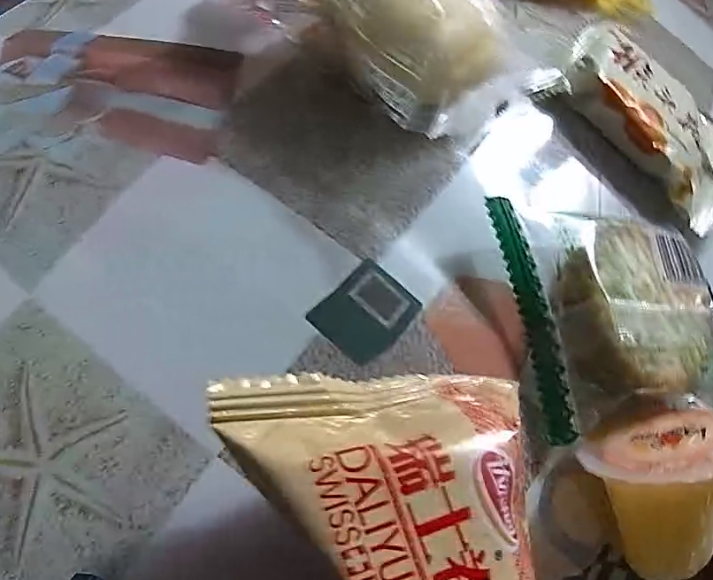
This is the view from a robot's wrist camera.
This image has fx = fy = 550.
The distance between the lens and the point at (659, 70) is 18.5 centimetres.
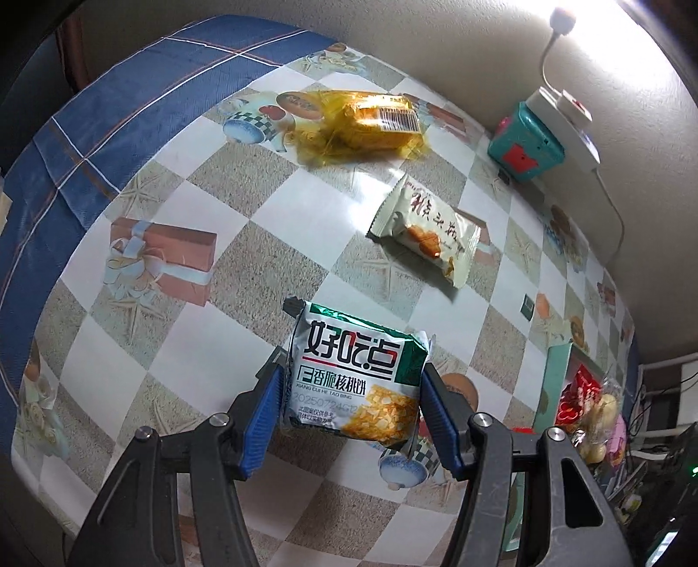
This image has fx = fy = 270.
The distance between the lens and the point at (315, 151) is 19.8 centimetres.
